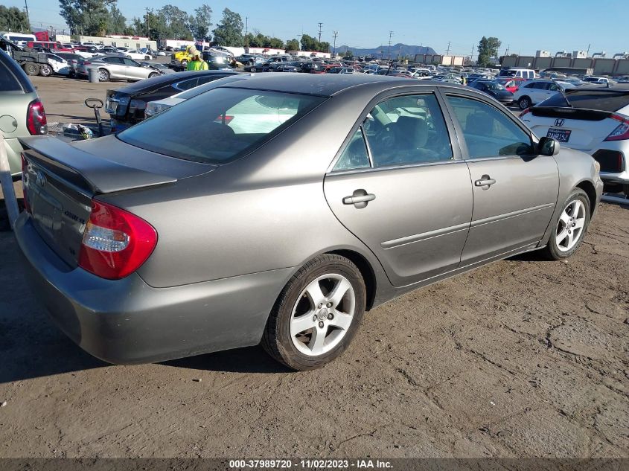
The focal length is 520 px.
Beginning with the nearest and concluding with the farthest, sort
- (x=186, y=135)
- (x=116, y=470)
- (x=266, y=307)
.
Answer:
(x=116, y=470), (x=266, y=307), (x=186, y=135)

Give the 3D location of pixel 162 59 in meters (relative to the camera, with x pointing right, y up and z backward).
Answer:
(-16.92, 19.65, -58.38)

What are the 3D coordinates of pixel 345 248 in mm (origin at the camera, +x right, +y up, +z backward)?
(169, -74, -2898)

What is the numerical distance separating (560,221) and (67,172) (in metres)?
4.08

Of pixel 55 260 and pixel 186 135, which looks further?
pixel 186 135

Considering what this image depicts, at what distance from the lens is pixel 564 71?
6438 cm

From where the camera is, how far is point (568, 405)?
285 cm

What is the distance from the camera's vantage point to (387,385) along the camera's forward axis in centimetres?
294

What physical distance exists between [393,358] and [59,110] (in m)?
14.7

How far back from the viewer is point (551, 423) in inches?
106

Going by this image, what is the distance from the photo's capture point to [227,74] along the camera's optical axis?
1080cm

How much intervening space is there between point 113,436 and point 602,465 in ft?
7.50

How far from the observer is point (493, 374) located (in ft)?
10.2

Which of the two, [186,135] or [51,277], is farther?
[186,135]

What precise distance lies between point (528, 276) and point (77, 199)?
3710mm

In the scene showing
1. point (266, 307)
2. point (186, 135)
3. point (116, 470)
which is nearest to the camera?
point (116, 470)

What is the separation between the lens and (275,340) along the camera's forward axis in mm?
2783

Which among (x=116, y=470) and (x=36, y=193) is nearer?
(x=116, y=470)

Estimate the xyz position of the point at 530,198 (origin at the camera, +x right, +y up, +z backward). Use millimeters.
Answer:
(1694, 292, -4113)

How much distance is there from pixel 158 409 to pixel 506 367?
202 cm

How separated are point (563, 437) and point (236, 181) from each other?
6.75 ft

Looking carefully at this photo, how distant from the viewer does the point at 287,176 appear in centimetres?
271

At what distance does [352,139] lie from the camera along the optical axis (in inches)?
120
